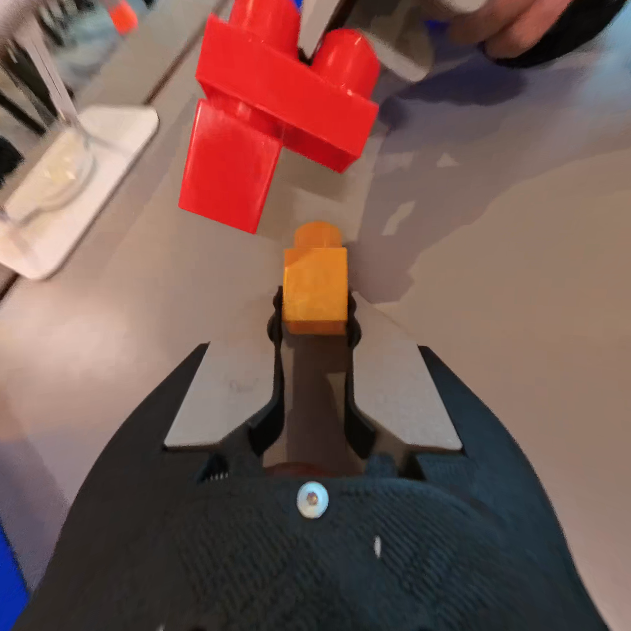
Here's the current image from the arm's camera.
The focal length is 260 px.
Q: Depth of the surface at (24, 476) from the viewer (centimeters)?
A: 19.0 centimeters
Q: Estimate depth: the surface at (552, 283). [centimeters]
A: 14.0 centimeters
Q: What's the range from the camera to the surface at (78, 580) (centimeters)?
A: 4.3 centimeters
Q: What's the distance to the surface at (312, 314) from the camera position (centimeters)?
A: 12.2 centimeters
